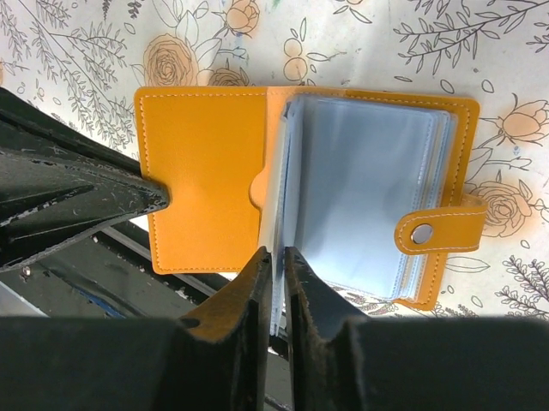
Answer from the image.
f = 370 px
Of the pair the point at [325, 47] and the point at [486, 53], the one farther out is the point at [325, 47].
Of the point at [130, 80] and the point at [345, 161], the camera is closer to the point at [345, 161].
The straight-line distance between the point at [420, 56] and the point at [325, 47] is 0.043 m.
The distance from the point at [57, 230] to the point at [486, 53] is 0.200 m.
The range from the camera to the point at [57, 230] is 0.169 m.
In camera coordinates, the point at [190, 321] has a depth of 0.076 m.
